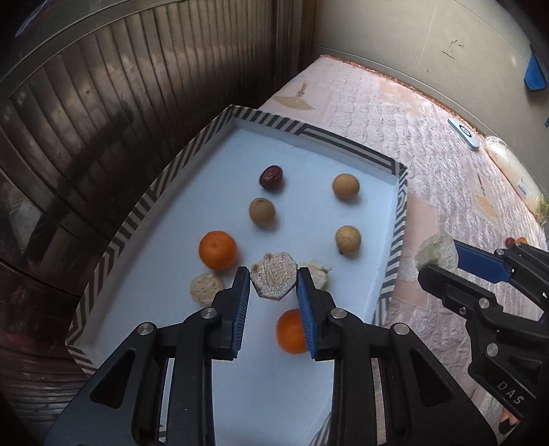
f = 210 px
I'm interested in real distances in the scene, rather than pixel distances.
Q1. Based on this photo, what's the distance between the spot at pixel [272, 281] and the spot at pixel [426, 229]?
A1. ~8.0 inches

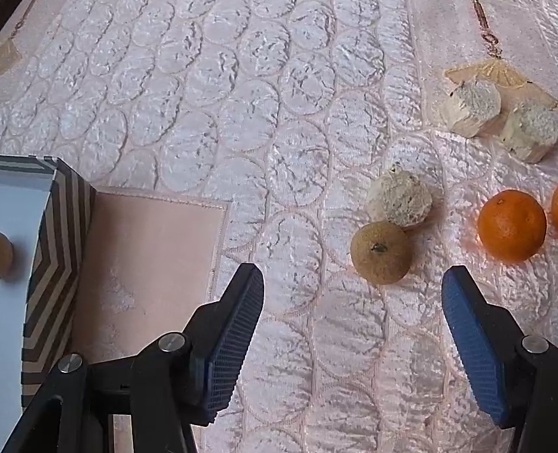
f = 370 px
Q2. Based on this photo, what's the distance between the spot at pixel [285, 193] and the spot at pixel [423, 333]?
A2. ~3.4 inches

